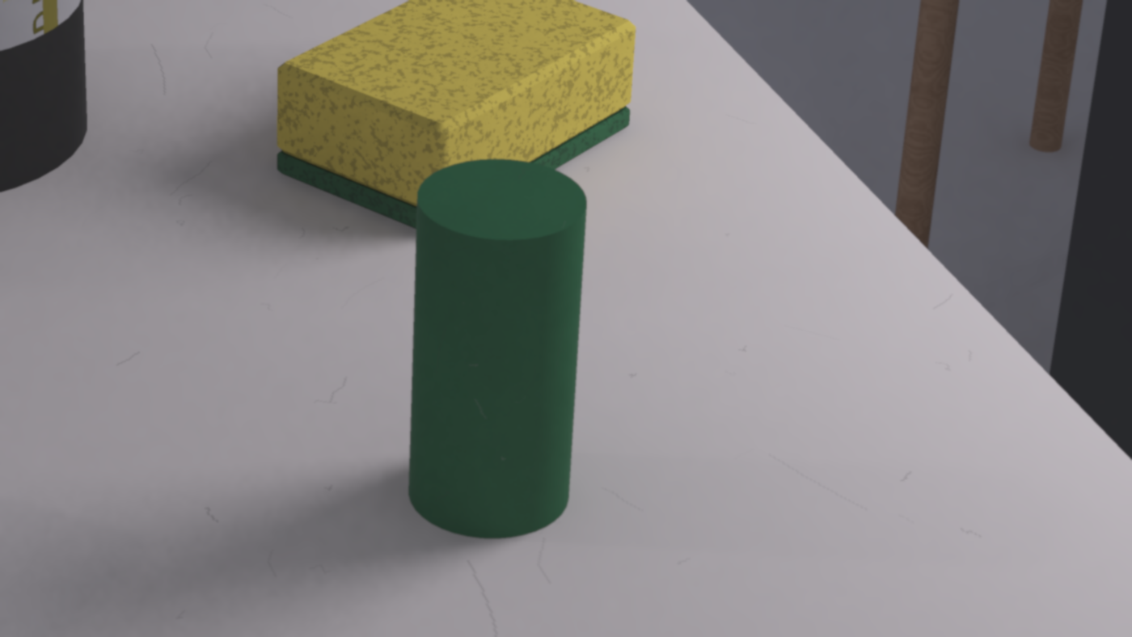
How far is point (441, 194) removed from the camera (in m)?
0.64

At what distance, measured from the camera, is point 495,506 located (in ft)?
2.17

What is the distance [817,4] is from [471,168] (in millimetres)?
2277

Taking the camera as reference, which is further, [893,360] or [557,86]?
[557,86]

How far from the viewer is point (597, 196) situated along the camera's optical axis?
0.80m

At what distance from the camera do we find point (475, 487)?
66.0 cm

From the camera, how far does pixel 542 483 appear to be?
26.16 inches

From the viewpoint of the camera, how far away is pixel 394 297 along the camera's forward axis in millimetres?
754

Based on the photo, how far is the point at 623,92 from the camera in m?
0.83

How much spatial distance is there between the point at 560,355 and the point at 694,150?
19.0 cm

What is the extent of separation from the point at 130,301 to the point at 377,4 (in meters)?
0.18

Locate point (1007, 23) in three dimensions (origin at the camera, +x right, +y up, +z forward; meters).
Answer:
(0.415, 0.277, 2.886)

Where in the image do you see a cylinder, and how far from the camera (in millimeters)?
[495, 346], 642 millimeters

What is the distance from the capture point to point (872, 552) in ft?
2.20

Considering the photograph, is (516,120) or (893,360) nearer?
(893,360)

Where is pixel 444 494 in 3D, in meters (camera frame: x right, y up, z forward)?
(-0.026, -0.038, 0.664)

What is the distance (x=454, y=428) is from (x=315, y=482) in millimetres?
44
